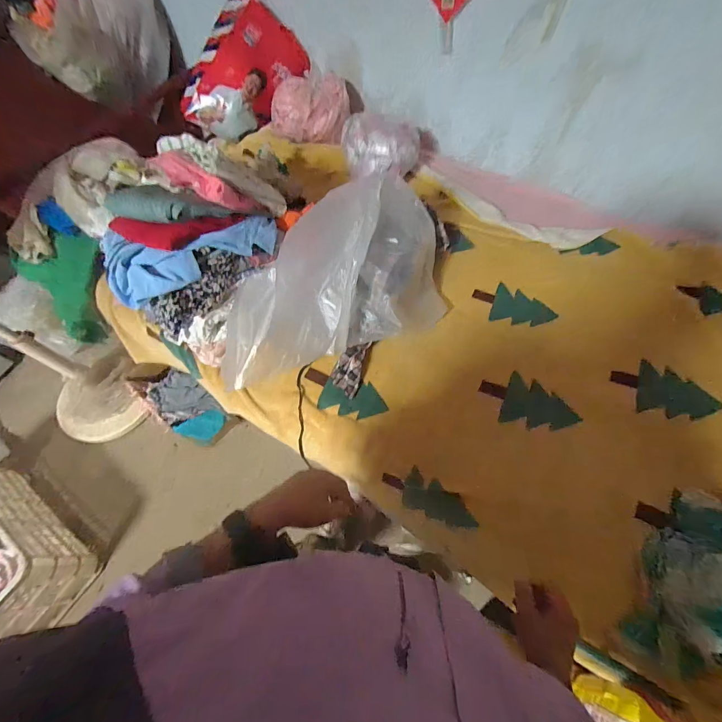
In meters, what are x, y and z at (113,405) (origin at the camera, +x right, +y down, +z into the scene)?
(-1.050, 0.191, 1.442)

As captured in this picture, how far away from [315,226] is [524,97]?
2.550 ft

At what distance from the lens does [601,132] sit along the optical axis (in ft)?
2.927

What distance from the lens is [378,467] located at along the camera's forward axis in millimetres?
775

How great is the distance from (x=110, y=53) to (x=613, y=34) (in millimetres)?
1622

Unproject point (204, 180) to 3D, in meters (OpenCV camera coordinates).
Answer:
(-0.320, -0.369, 0.695)

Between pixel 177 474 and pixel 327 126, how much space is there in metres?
1.413

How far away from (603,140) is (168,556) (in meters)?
1.284

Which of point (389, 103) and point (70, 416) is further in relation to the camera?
point (70, 416)

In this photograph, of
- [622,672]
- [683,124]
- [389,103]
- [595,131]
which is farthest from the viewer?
[389,103]

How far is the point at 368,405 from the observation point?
0.798 metres

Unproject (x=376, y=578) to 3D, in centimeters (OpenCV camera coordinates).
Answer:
(1.2, 16.1, 25.1)

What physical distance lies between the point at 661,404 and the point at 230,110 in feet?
5.095

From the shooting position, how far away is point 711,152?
0.801 meters

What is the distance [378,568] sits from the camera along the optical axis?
25.8cm

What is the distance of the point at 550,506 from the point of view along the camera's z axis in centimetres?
69.3

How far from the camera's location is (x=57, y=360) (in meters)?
1.267

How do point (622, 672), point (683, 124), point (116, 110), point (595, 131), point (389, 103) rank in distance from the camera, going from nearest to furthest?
1. point (622, 672)
2. point (683, 124)
3. point (595, 131)
4. point (389, 103)
5. point (116, 110)

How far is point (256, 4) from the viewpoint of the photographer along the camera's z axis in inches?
42.38

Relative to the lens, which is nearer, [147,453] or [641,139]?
[641,139]

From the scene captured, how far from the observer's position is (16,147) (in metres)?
1.348

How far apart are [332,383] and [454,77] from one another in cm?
98.6

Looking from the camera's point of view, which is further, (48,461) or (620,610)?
(48,461)
